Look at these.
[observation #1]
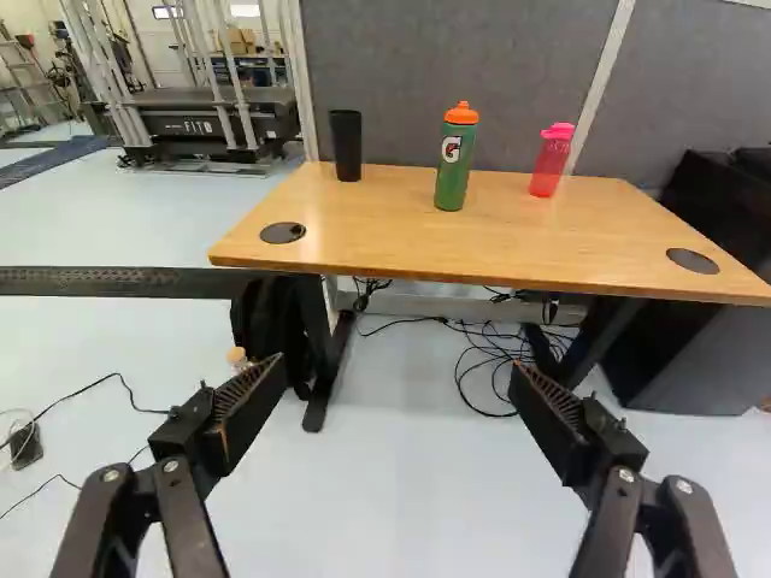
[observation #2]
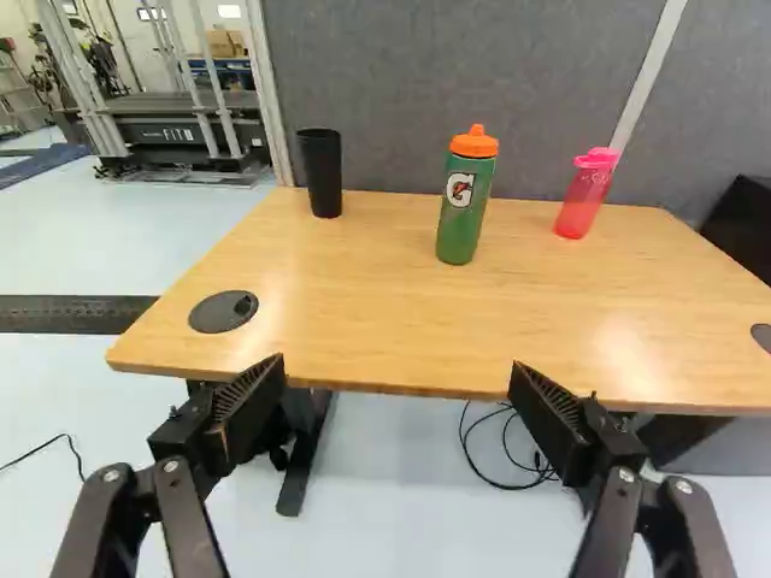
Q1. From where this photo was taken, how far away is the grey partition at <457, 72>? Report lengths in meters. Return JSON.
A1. {"value_m": 0.624}

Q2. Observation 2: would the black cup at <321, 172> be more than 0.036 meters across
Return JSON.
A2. {"value": true}

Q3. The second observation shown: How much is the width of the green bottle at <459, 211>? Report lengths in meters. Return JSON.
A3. {"value_m": 0.070}

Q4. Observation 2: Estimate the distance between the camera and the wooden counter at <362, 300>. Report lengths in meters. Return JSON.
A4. {"value_m": 0.433}

